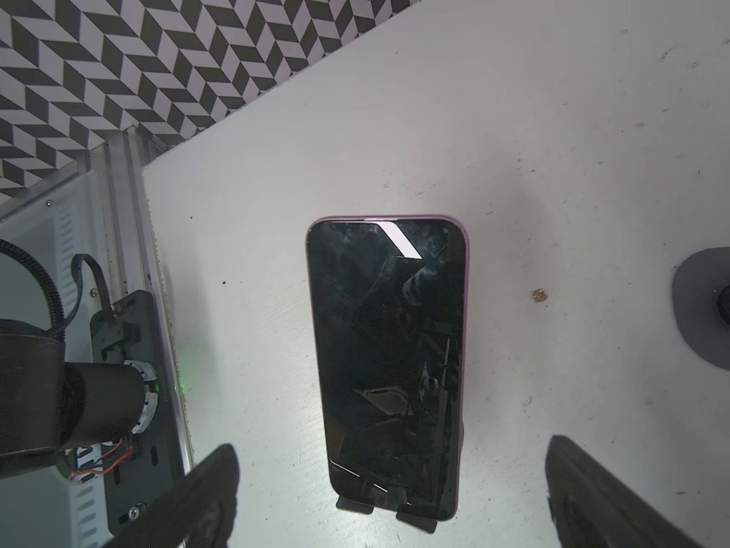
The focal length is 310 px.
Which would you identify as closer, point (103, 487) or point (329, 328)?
point (329, 328)

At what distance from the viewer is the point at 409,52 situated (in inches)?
13.14

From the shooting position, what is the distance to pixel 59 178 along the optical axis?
432 mm

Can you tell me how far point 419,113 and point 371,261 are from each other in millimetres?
236

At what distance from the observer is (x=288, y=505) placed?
243 millimetres

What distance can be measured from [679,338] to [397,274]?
224 mm

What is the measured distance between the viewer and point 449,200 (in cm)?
27.6

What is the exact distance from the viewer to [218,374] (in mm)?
292

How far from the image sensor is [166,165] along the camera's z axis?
1.268ft

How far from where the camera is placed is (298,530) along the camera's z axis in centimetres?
23.6

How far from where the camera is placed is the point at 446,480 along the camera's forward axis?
145 millimetres

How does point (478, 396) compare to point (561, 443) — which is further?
point (478, 396)

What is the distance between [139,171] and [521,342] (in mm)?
462

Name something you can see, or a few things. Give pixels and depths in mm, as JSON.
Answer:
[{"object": "purple-cased phone", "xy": [385, 360], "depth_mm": 140}]

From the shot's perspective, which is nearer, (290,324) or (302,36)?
(290,324)

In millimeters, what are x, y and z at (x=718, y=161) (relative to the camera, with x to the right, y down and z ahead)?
(276, -84, 225)

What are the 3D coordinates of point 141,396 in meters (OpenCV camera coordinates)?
(-0.200, 0.104, 0.281)

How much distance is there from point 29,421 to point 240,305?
0.149 metres
